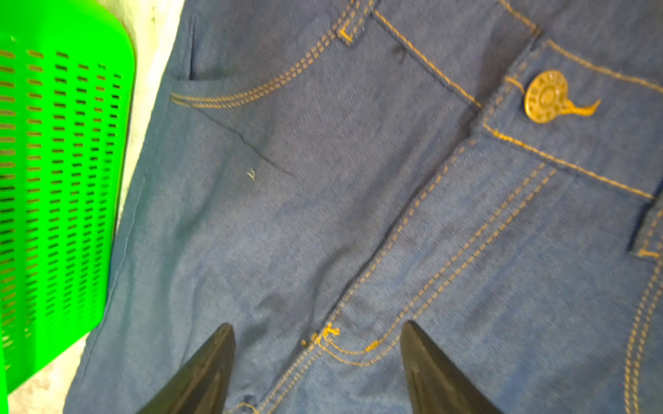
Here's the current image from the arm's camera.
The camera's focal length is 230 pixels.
Query: What is the vertical displacement of the metal button at (545, 97) from the gripper axis in the gripper's frame? Answer in a sentence.
Result: Aligning the fingers with the metal button at (545, 97), as seen in the wrist camera, takes a vertical move of 80 millimeters up.
Query: how much to nudge the hand left or right for the metal button at (545, 97)
Answer in a sentence.
Result: To line the gripper up with the metal button at (545, 97), it needs to move 111 millimeters right.
Query: How much more forward travel do the fingers need to be level with the metal button at (545, 97)? Answer in a sentence.
Result: Moving straight along its axis, the tool tip reaches the level of the metal button at (545, 97) after 57 millimeters.
